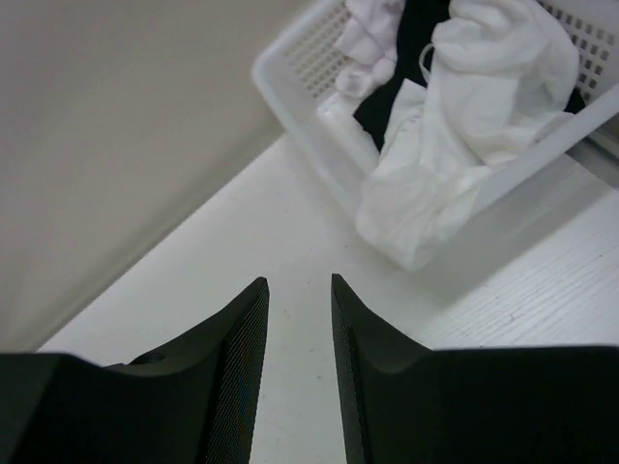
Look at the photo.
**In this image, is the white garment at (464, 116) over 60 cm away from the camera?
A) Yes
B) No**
B

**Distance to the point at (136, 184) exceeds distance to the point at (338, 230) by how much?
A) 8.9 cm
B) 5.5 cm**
A

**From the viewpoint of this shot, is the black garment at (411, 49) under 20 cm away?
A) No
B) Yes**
A

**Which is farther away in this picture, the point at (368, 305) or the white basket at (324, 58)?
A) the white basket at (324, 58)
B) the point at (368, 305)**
A

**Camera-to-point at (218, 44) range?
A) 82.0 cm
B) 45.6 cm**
B

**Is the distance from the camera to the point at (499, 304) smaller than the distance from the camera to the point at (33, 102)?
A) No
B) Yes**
B

